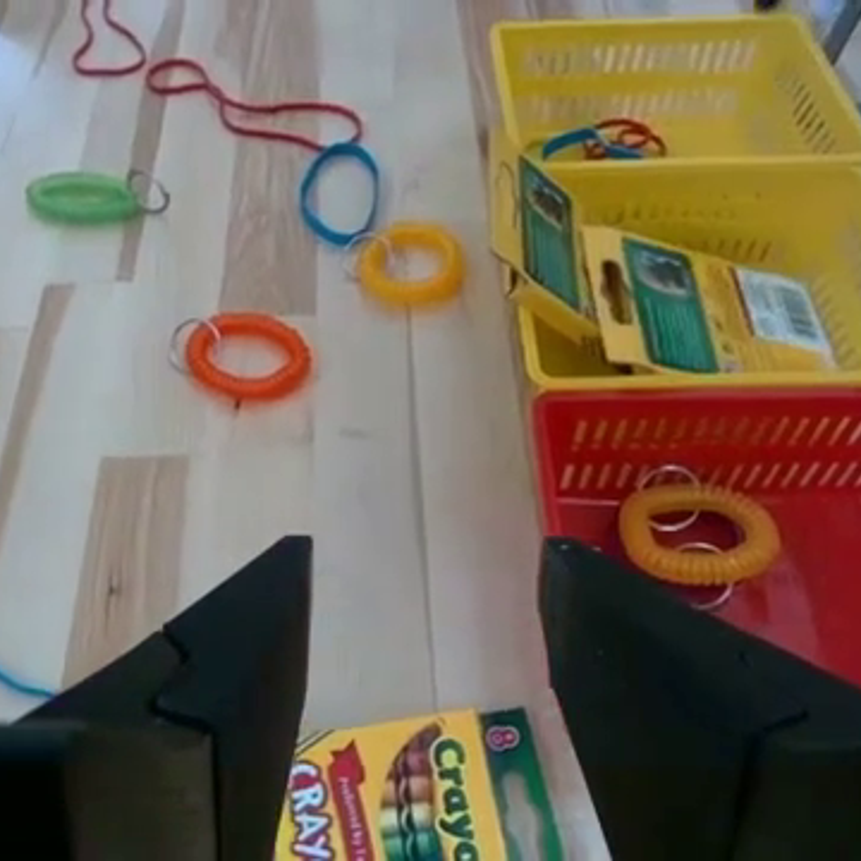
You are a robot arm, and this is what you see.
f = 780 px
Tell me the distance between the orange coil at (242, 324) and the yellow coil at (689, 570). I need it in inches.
8.3

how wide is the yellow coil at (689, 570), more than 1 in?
Yes.

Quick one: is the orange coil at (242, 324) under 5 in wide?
Yes.

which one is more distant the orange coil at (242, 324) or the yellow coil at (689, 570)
orange coil

